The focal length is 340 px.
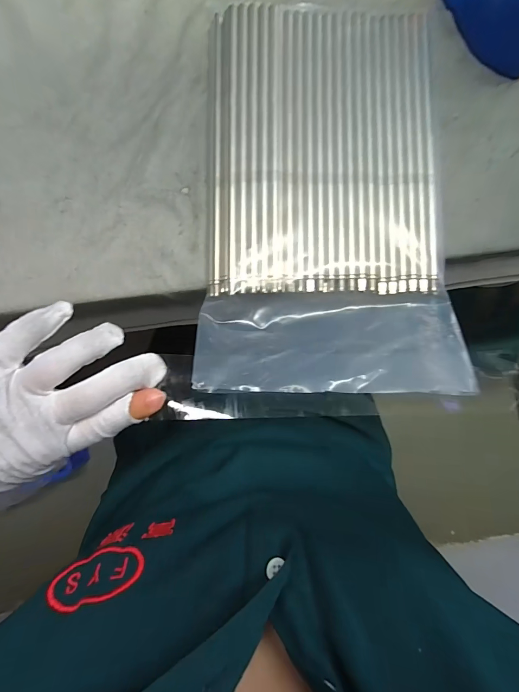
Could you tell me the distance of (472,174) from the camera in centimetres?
27.6

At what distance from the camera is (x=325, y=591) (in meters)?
0.17

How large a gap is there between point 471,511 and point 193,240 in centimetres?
58.2

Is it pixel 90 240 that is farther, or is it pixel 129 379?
pixel 90 240

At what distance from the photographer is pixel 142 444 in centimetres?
35.6

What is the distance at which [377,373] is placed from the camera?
8.84 inches

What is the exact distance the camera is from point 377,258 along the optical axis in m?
0.26

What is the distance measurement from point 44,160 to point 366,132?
0.846 feet

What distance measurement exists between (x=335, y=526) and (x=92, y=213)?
0.29 meters

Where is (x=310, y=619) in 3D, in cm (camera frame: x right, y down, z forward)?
(2.4, 12.6, 15.5)

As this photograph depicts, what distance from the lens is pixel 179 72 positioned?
0.899 feet

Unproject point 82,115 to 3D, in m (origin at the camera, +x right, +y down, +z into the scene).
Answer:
(-0.144, -0.187, 0.271)

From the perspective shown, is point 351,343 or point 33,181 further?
point 33,181

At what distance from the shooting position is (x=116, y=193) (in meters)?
0.27

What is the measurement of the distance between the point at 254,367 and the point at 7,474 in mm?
163

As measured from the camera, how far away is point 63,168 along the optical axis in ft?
0.88

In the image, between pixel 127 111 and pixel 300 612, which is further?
pixel 127 111

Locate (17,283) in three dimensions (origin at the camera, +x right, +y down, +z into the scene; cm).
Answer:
(-18.9, -4.9, 26.3)

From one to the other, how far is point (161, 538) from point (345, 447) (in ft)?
0.67

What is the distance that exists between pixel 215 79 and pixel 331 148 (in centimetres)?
10.7

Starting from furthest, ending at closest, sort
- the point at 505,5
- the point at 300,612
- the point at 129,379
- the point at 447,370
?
the point at 505,5 > the point at 447,370 > the point at 129,379 > the point at 300,612

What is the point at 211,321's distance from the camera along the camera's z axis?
0.25 meters

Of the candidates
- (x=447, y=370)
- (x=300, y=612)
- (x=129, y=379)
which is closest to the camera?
(x=300, y=612)
